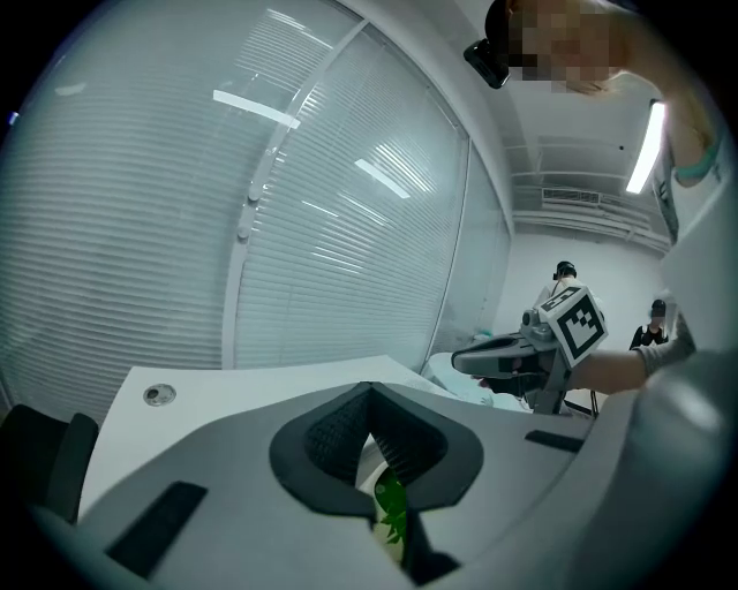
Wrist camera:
How far does the camera sit from the surface at (251, 235)? Measure in cm.
40.8 cm

how far is the surface at (446, 371) from the surface at (251, 235) in real life
Measure in cm.
97.8 cm

20 cm — is the surface at (290, 396) closer than that to the camera? Return a boolean.
false

Give the range difference of the surface at (486, 219) relative to the surface at (449, 190). Measure in cm.
50.0 cm

How far into the scene is the surface at (370, 295), counting from the camera? Measure in cm.
72.3 cm

The surface at (446, 371) — depth? Measure in cm.
79.9 cm

